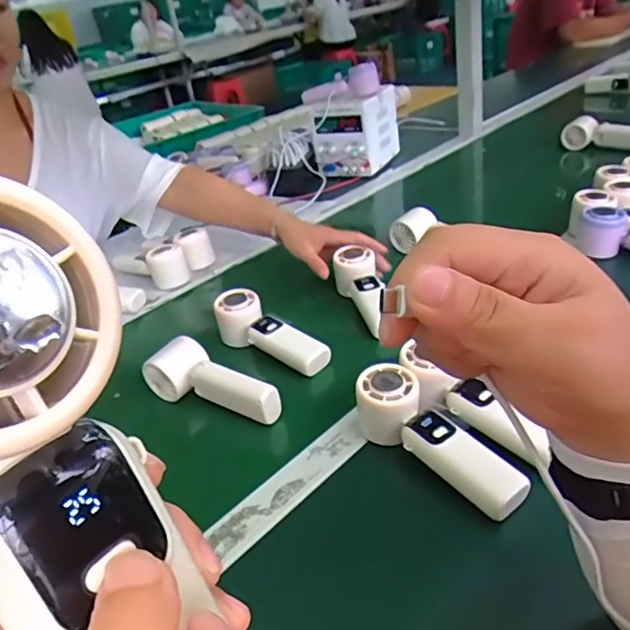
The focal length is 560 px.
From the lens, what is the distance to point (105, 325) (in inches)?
4.88

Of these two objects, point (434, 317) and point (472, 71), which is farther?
point (472, 71)

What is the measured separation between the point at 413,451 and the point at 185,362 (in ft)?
0.89

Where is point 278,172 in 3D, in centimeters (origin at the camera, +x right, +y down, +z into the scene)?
(-7.5, -29.1, 115.5)

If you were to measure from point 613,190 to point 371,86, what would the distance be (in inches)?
23.62

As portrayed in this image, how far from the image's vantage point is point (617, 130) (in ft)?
3.48

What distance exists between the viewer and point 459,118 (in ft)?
4.57

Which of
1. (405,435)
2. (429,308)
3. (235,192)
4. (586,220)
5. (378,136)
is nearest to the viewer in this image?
(429,308)

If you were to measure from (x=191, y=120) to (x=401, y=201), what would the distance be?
1059 mm

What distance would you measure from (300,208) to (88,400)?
1003 millimetres

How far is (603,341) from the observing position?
0.18m

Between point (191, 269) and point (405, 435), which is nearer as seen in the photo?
point (405, 435)

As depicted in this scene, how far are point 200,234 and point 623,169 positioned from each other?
65.0 cm

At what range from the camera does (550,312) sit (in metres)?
0.18

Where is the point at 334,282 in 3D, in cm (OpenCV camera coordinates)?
(2.7, -4.4, 76.1)

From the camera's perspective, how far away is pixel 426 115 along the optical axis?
143.7 cm

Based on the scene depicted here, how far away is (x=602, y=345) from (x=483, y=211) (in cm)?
124.0

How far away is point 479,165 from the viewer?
1.25m

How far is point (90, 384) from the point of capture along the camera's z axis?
120mm

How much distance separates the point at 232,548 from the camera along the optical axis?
1.455 ft

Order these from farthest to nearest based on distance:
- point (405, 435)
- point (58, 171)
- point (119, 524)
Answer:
point (58, 171)
point (405, 435)
point (119, 524)

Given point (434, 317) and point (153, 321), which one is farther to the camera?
point (153, 321)

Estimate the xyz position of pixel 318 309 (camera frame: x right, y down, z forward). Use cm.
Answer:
(0.5, -0.7, 76.4)
